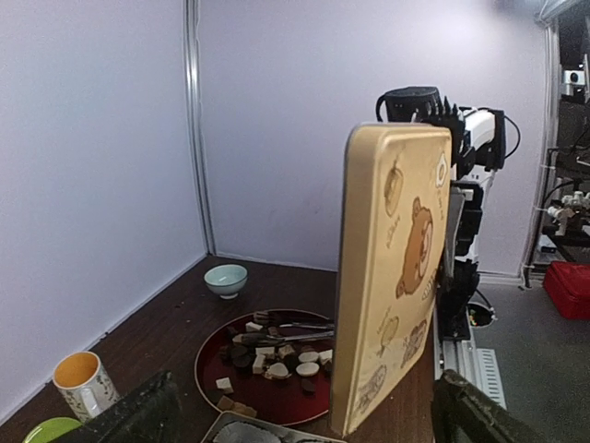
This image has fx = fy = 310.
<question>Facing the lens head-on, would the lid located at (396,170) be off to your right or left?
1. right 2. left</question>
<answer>2</answer>
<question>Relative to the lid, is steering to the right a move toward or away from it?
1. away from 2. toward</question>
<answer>2</answer>
